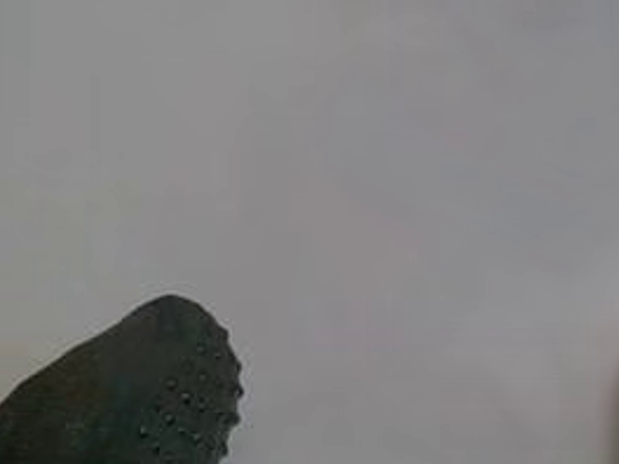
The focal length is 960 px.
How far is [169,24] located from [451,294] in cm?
6.5

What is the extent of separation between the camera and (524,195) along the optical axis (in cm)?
14.2

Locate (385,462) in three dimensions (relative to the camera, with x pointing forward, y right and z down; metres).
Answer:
(0.117, 0.009, 0.028)

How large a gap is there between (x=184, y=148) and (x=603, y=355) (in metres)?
0.07

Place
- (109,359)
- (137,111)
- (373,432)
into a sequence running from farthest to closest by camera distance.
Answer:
(137,111)
(373,432)
(109,359)

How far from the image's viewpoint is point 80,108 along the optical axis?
0.484ft

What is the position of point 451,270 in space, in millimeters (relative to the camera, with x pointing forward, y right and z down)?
(134, 20, 5)

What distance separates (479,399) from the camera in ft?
0.40

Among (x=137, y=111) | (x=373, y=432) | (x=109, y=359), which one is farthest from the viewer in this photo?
(x=137, y=111)

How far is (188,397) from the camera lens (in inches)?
3.49

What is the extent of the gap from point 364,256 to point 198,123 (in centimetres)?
3.4

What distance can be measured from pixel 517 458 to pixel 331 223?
42 mm

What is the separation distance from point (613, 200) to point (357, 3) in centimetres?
5.6

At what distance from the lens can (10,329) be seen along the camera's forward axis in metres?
0.13

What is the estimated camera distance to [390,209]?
5.48 inches

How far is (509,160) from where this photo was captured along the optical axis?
147 millimetres

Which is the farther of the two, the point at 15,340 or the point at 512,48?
the point at 512,48

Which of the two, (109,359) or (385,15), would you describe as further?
(385,15)

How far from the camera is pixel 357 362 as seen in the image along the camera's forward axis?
0.408ft

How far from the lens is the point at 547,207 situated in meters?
0.14

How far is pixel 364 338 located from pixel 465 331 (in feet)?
0.04

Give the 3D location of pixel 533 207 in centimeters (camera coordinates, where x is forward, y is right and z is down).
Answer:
(14.1, 3.4, -0.4)
